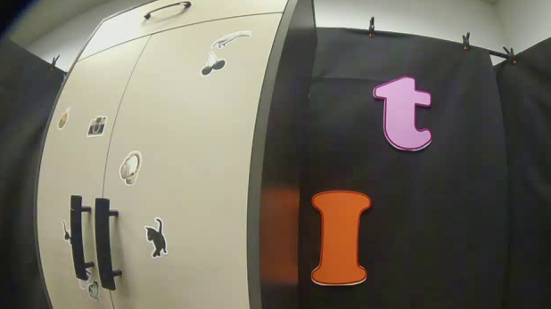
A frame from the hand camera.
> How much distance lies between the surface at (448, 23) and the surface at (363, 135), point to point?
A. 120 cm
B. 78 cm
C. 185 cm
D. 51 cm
A. 120 cm
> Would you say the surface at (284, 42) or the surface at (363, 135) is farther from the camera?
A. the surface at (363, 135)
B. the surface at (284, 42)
A. the surface at (363, 135)
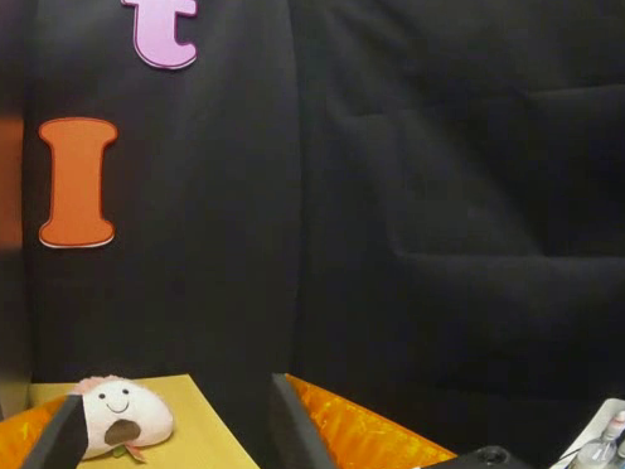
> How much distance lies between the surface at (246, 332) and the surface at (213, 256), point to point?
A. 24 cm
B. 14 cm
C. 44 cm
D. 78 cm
A. 24 cm
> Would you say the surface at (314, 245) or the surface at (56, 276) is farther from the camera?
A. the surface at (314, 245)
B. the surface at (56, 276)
A. the surface at (314, 245)
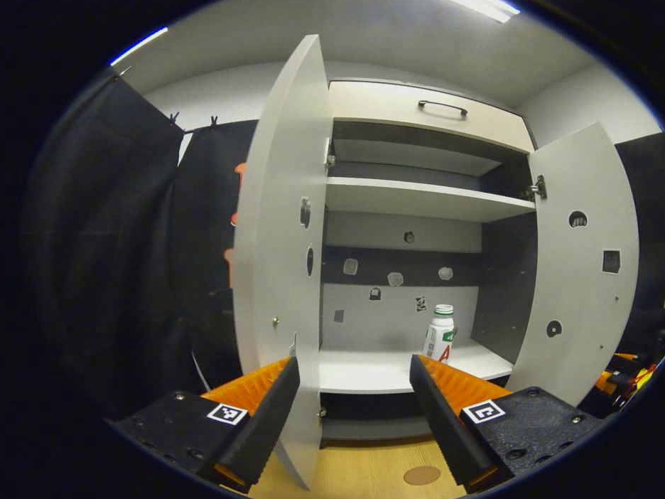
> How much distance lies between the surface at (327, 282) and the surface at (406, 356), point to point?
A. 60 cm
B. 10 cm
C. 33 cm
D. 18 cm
C. 33 cm
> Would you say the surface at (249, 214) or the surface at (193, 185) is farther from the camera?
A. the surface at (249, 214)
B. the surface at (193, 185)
B. the surface at (193, 185)
